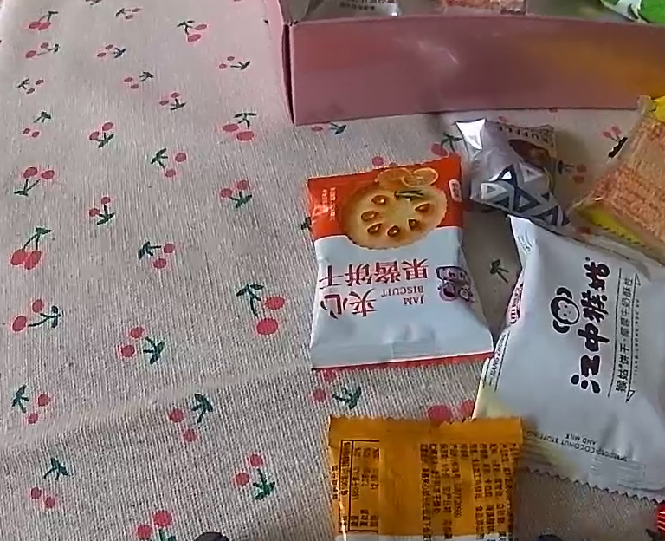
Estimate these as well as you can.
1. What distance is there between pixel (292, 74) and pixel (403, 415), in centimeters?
11.9 centimeters
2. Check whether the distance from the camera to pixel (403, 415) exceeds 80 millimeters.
yes
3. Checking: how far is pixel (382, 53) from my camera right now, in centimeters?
21.1 centimeters
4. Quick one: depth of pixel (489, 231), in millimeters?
204 millimeters
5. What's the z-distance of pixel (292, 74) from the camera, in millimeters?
213 millimeters
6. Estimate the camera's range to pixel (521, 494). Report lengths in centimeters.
15.4 centimeters
